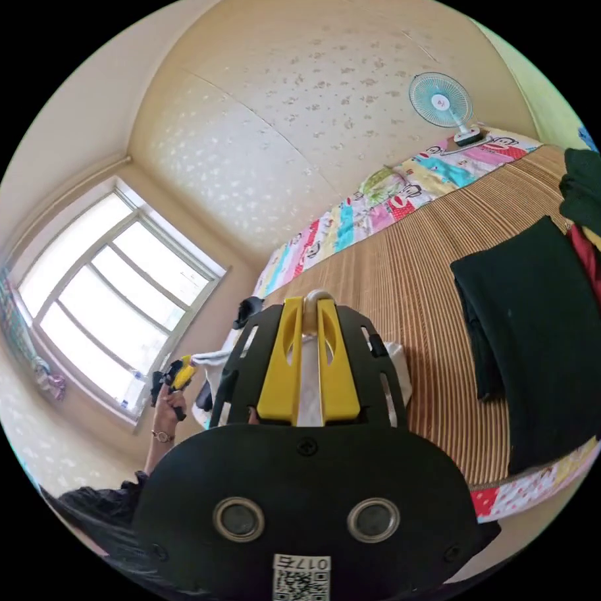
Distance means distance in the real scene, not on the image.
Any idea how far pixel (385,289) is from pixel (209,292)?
1.89 metres
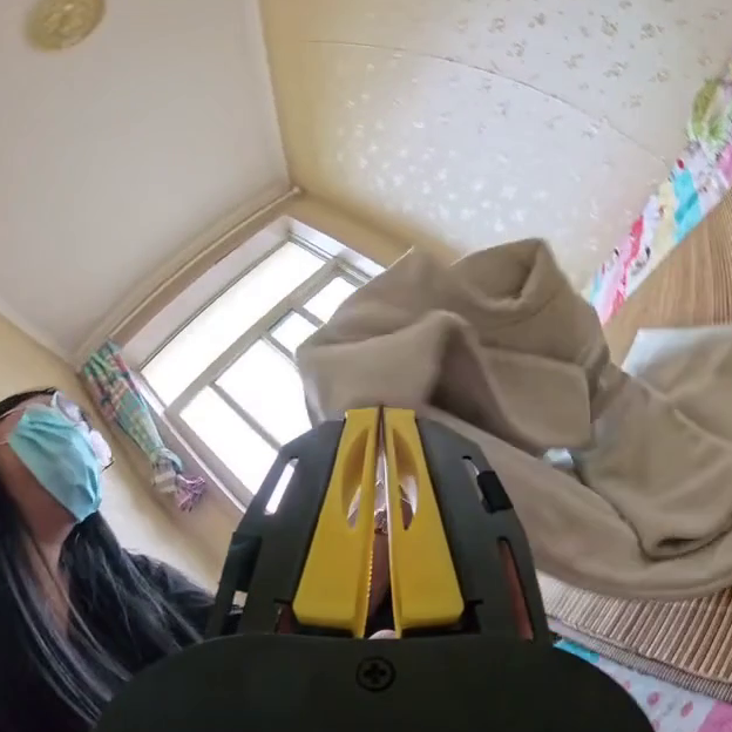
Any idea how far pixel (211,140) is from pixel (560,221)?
2.37 metres
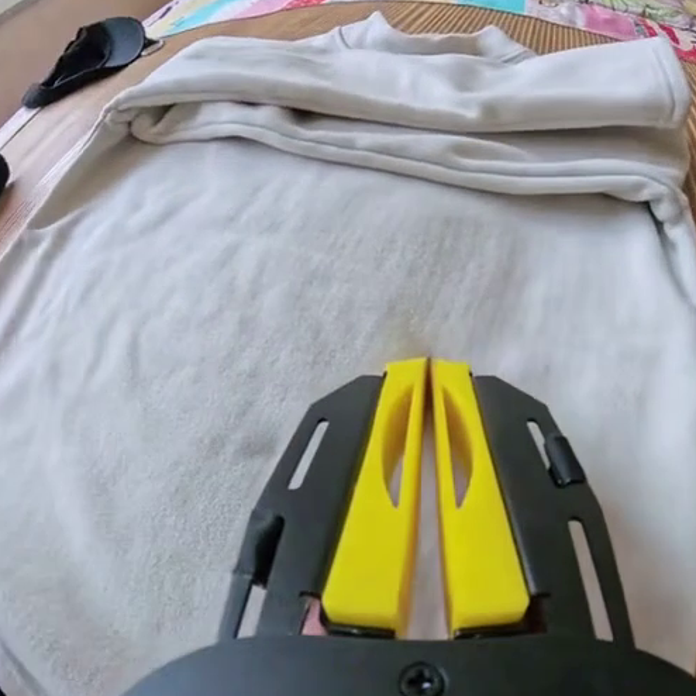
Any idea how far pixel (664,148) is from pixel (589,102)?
0.07 metres
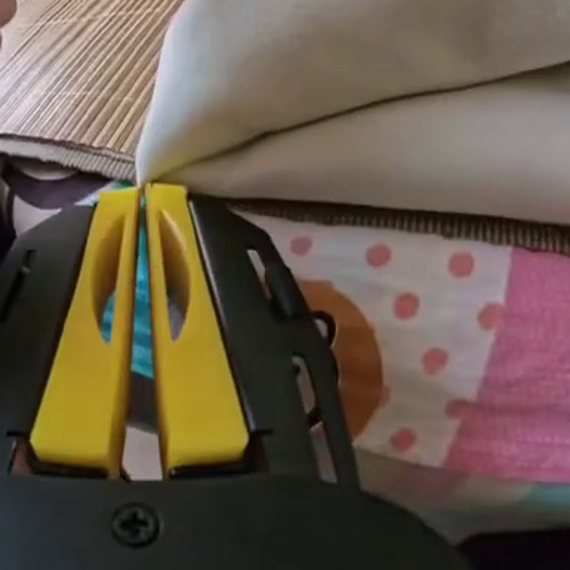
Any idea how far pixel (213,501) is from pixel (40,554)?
0.02 metres
